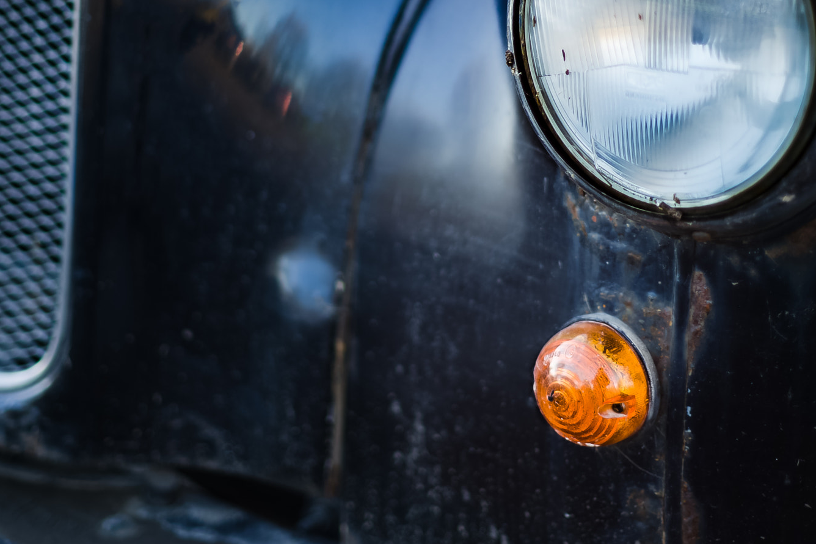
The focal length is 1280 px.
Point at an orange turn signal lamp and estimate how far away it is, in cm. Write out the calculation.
Pixel: (596, 381)
Edge pixels: (582, 317), (608, 444)
Size in the image = √((608 − 582)² + (444 − 317)²) = 130 px
Real size ≈ 7.3 cm
Depth = focal length × real size ÷ size in the image = 1280 × 7.3 ÷ 130 = 71.9 cm
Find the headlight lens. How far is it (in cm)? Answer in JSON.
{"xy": [670, 35], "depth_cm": 62.3}
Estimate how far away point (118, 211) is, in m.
0.946
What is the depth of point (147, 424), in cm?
95.8
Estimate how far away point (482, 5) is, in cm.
80.0
